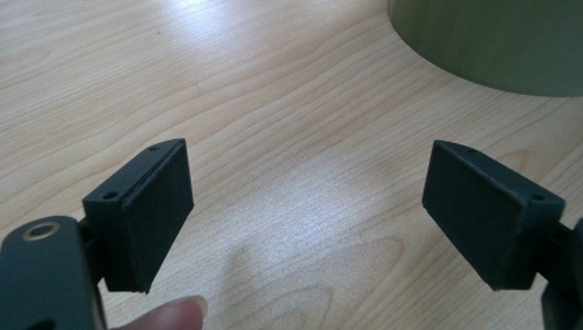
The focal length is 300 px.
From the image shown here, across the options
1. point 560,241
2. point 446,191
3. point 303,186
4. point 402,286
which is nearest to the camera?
point 560,241

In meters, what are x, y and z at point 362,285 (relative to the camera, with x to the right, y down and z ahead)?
(0.028, 0.048, 0.118)

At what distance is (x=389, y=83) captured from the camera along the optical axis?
0.175 m

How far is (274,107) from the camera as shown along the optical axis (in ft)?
0.559

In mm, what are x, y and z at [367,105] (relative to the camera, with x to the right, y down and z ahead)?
(43, -34, 167)

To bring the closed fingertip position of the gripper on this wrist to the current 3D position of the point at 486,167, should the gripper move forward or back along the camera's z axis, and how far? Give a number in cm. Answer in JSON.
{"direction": "back", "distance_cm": 2.8}

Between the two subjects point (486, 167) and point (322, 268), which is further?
point (322, 268)

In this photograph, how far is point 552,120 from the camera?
6.04 inches

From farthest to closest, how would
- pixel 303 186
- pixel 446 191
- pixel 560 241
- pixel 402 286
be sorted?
pixel 303 186, pixel 402 286, pixel 446 191, pixel 560 241

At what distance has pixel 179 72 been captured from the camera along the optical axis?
19.3cm

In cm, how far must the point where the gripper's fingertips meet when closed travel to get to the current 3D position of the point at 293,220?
4.0

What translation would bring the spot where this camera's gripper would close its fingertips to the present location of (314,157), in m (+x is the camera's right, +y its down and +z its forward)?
(0.007, 0.001, 0.043)

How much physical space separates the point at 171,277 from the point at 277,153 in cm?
7.4

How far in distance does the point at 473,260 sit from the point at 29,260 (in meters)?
0.103

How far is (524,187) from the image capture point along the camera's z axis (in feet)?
0.225

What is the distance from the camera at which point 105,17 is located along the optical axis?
0.767ft

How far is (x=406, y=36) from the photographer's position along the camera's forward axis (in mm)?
190

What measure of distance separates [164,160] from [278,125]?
3.31 inches

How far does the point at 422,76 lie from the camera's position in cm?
17.6

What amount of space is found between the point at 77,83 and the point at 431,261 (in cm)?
23.0

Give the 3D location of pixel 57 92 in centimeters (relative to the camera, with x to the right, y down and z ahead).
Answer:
(-15.1, -4.7, 19.0)

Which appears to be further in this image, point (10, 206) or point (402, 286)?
point (10, 206)

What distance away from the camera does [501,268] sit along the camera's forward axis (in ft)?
0.228

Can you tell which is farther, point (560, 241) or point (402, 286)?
point (402, 286)

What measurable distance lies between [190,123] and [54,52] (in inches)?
5.33

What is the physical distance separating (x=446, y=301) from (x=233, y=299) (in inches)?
3.25

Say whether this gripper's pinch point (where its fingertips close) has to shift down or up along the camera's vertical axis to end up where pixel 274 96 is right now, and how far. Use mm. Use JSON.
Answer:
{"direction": "up", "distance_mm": 35}
